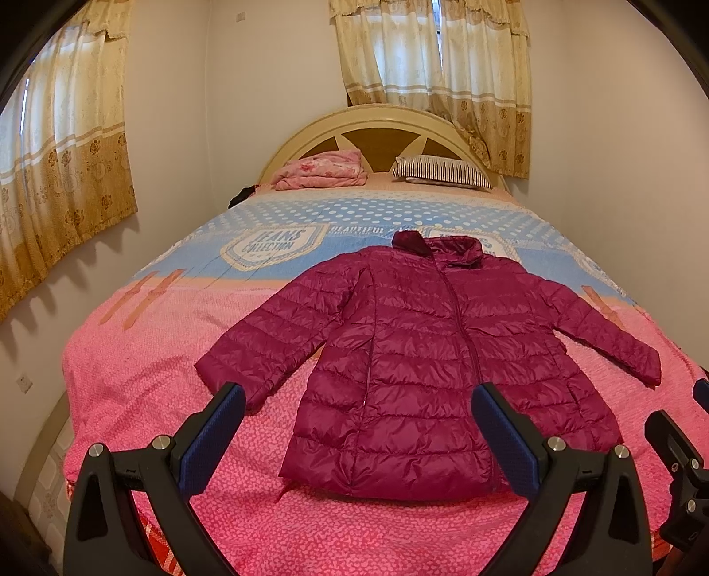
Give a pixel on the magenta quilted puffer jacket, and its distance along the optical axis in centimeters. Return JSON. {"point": [425, 354], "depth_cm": 37.2}
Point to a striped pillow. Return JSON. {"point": [443, 170]}
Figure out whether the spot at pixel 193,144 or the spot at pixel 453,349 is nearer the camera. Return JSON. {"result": "spot at pixel 453,349"}
